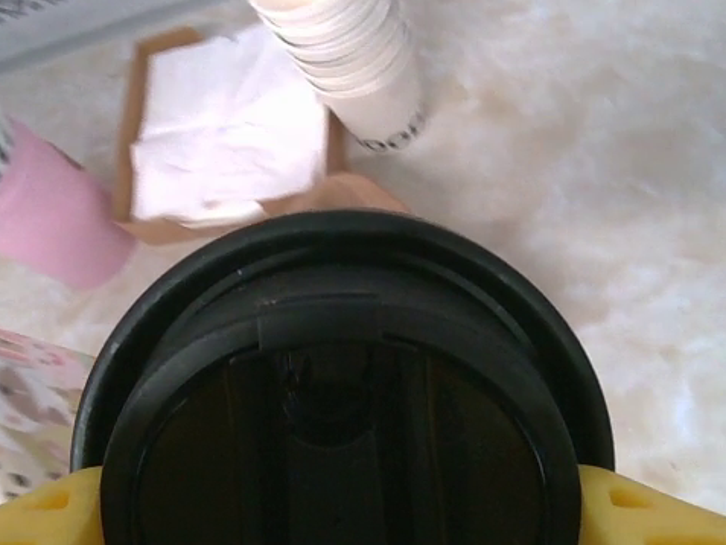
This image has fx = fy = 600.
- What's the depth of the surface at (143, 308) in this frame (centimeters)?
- 9.4 centimeters.
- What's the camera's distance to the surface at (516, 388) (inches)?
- 3.1 inches.
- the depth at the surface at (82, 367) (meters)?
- 0.323 meters.
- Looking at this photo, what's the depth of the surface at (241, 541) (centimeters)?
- 8.2 centimeters.
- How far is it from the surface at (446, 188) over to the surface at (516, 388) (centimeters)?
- 43.5 centimeters.
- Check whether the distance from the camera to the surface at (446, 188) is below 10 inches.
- No.
